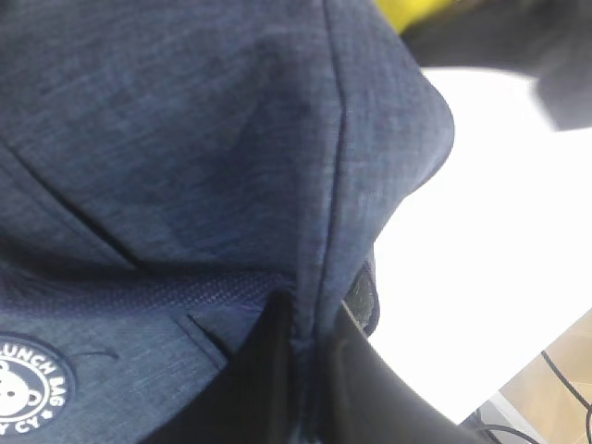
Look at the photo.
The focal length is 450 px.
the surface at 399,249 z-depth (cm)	35
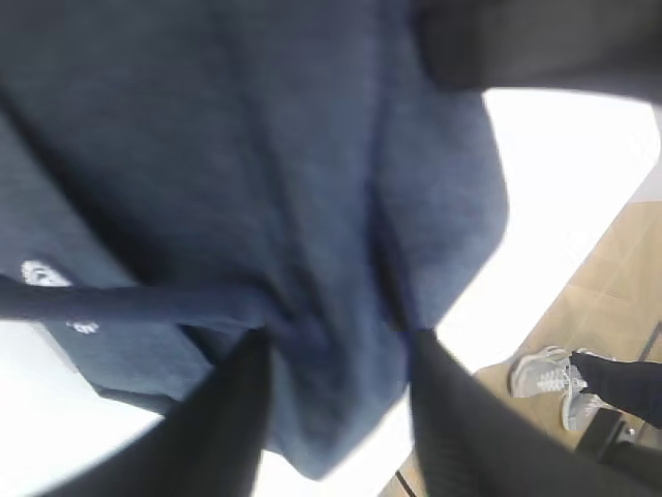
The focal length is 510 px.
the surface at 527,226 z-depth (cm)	50
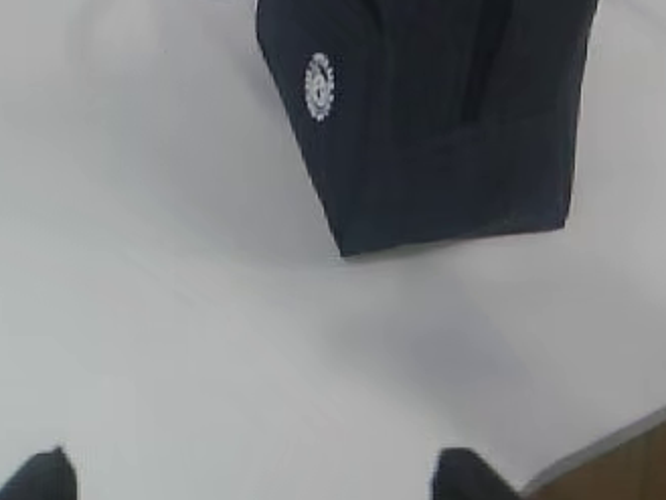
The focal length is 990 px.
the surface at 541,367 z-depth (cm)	46
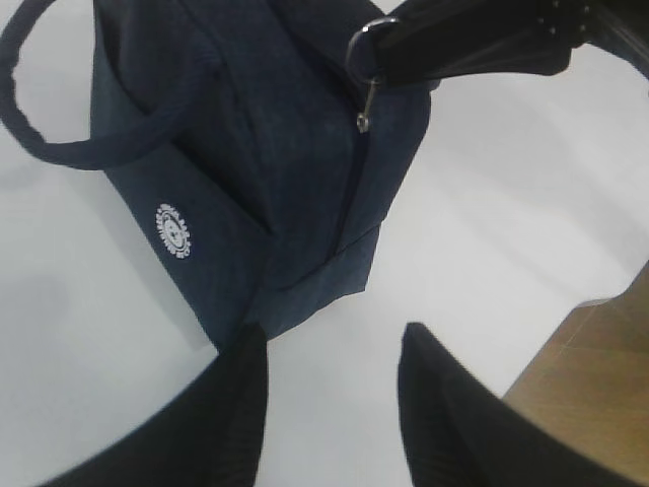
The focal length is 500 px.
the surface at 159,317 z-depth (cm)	35
